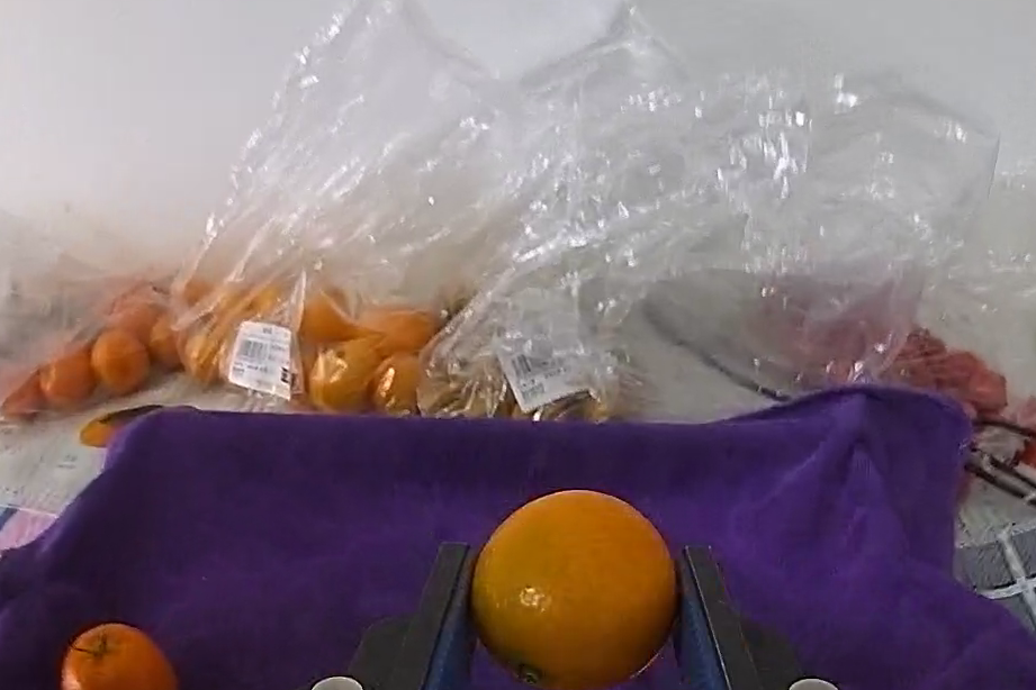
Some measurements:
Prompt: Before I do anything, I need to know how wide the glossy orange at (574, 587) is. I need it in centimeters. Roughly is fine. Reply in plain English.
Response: In reality, the glossy orange at (574, 587) is 3 centimeters wide.

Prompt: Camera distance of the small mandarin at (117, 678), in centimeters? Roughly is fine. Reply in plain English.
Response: Measured from the camera, the small mandarin at (117, 678) is 17 centimeters away.

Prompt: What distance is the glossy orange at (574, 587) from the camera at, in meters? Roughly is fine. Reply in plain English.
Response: The glossy orange at (574, 587) is at a depth of 0.10 meters.

